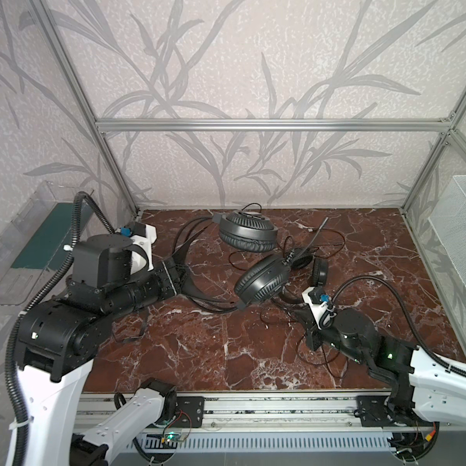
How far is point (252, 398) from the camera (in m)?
0.78
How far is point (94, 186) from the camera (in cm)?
100.0
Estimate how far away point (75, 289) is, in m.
0.37
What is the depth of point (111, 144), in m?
1.03
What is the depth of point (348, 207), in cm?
124.9
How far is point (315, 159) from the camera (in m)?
1.10
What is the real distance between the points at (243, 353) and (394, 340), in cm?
44.2
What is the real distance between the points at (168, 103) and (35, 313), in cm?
78.3
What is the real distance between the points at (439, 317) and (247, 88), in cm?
95.8
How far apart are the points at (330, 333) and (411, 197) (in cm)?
84.0
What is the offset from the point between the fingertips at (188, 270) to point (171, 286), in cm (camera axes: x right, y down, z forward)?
-0.1, 1.1, -10.9
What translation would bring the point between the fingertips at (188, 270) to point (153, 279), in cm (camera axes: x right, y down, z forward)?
-3.1, 0.1, -10.7
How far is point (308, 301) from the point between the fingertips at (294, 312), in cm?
11.6
